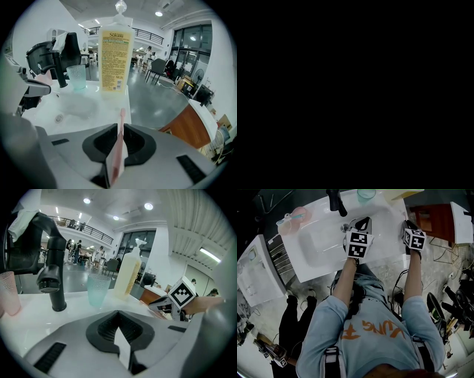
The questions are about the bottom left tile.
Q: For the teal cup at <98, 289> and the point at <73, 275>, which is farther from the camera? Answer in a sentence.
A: That's the point at <73, 275>.
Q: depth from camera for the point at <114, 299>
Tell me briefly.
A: Estimated at 0.25 m.
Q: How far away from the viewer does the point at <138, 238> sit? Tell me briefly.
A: Somewhere near 3.96 m.
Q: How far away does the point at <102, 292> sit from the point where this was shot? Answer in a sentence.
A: It's roughly 0.18 m from the lens.
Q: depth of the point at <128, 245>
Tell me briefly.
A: Estimated at 4.71 m.
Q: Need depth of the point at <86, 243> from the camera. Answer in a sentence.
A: It's roughly 4.08 m from the lens.
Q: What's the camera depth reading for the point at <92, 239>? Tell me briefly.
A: Maybe 4.16 m.
